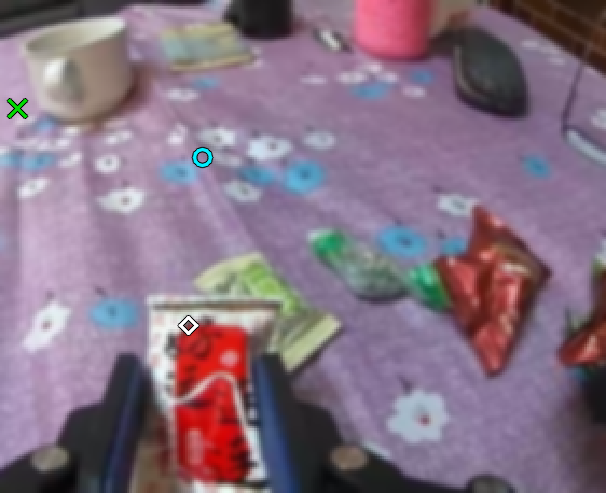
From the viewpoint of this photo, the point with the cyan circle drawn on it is 271mm away.
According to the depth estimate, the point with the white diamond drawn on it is 124mm from the camera.
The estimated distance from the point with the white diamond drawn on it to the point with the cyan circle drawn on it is 167mm.
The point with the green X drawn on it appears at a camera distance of 349mm.
